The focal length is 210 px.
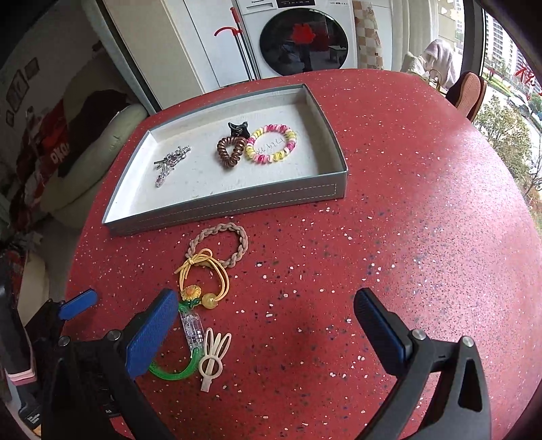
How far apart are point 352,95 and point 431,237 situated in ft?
0.91

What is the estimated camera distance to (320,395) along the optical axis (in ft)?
0.38

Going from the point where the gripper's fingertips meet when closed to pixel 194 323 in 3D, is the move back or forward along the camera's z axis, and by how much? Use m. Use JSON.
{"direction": "forward", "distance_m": 0.023}

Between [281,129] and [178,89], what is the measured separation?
0.91m

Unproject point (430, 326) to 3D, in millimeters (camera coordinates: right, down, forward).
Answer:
(133, 77, 114)

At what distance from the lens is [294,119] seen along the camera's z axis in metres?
0.27

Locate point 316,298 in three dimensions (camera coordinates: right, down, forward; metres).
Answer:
(0.040, 0.052, 0.153)

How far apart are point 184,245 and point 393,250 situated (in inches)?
7.88

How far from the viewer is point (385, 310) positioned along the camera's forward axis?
7.9 centimetres

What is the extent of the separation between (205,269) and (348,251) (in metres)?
0.13

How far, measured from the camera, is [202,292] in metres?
0.18

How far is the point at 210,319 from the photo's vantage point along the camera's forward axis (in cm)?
16.3

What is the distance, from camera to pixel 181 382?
13.7cm

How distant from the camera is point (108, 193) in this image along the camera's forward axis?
0.32 m

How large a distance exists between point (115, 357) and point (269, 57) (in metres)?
1.31

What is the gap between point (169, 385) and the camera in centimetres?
13.7

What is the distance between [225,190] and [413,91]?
42.2 cm

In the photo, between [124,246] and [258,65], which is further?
[258,65]

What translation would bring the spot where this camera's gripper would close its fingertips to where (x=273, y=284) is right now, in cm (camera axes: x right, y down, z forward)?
(0.6, 0.7, 3.7)

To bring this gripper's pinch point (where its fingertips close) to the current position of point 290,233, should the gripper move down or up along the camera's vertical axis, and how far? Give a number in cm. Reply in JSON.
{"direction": "up", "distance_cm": 3.4}

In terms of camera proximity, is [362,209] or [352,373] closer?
[352,373]

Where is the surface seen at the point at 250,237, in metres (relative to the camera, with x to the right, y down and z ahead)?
(-0.014, 0.005, 0.193)

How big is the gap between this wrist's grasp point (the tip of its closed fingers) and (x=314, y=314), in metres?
0.05

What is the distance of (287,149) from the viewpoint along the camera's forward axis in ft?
0.74

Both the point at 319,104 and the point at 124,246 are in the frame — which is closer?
the point at 124,246

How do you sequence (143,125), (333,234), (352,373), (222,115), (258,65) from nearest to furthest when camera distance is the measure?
(352,373) < (333,234) < (222,115) < (143,125) < (258,65)

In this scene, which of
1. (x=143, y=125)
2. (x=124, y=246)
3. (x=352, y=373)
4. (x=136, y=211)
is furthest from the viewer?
(x=143, y=125)
